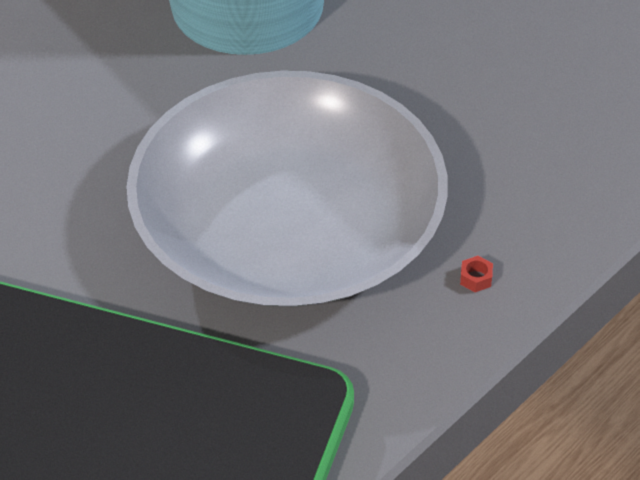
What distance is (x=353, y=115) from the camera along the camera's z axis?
57.2 centimetres

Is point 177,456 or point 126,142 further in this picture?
point 126,142

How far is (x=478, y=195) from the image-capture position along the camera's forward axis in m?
0.56

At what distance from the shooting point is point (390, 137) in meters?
0.56

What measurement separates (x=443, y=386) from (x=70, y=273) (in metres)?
0.12

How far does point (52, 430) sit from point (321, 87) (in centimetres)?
15.3

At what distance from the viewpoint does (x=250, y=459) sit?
1.599 ft

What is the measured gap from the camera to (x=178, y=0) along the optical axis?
0.60m

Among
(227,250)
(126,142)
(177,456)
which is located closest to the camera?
(177,456)

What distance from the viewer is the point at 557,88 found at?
0.60 meters

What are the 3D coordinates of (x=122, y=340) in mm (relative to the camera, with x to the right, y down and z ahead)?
(-59, 30, 515)

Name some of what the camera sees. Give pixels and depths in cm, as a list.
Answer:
- nut [479, 267]: 54.2 cm

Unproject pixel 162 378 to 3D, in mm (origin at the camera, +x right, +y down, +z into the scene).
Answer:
(-46, 40, 506)

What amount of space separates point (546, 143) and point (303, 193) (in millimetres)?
85

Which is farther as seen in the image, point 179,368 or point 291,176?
point 291,176

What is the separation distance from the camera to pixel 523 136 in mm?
582

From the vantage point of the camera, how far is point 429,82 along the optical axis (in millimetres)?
600

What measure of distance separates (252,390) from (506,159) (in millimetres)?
130
